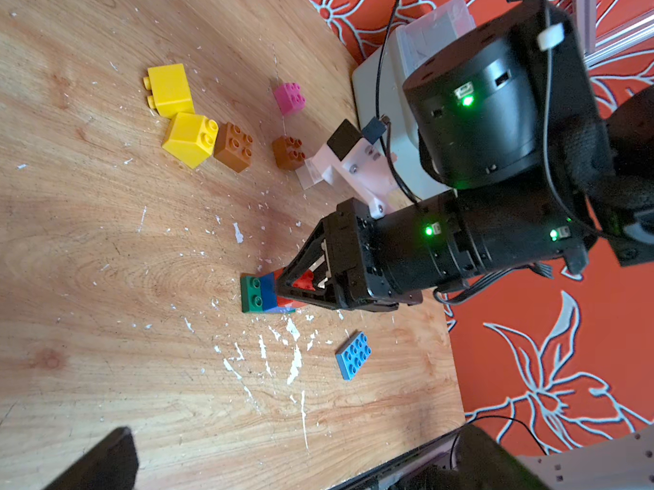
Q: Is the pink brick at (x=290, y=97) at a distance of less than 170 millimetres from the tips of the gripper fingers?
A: Nope
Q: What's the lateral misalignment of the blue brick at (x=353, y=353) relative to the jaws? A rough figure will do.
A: Right 76 millimetres
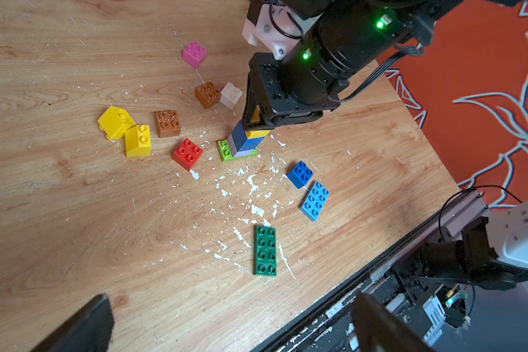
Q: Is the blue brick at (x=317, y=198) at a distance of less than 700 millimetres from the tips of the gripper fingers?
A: Yep
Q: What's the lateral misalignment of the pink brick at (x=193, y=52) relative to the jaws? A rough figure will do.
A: Left 63 millimetres
